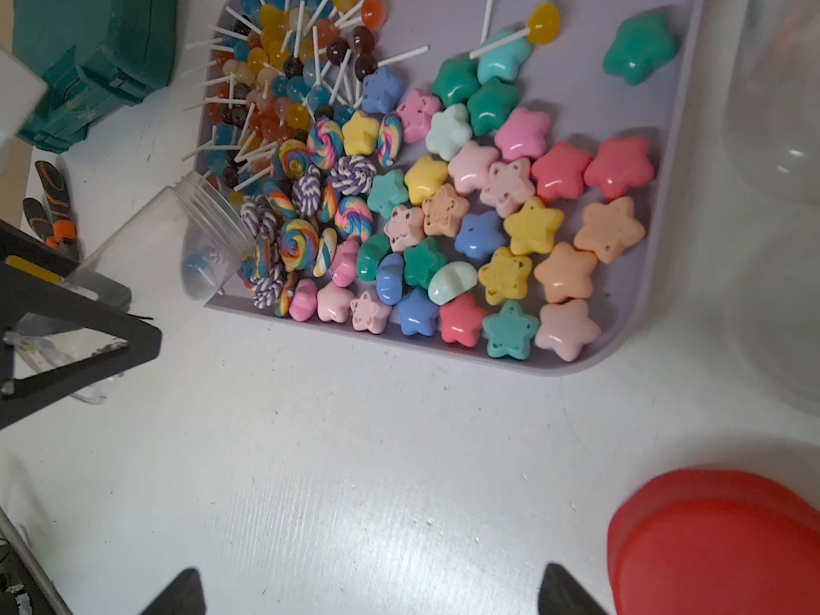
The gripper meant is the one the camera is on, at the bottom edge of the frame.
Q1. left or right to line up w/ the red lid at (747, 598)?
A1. Right, judging by the image.

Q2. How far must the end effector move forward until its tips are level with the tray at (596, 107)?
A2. 14 cm.

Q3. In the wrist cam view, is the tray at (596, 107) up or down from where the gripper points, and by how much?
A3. Target offset 9 cm up.

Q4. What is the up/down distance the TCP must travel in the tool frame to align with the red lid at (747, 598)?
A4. 3 cm down in the wrist view.

